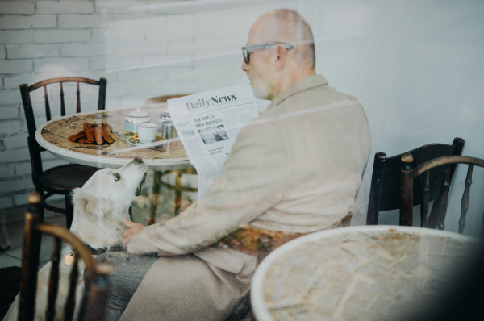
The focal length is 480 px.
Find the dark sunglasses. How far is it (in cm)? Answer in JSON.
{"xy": [260, 47], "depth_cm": 147.7}
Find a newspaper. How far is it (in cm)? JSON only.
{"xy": [211, 127], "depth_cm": 174.1}
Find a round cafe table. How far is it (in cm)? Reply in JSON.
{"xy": [106, 150], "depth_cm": 190.5}
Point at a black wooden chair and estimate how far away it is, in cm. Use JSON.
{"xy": [59, 173], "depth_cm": 235.6}
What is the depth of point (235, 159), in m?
1.372
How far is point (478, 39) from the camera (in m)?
1.620
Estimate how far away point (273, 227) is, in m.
1.429
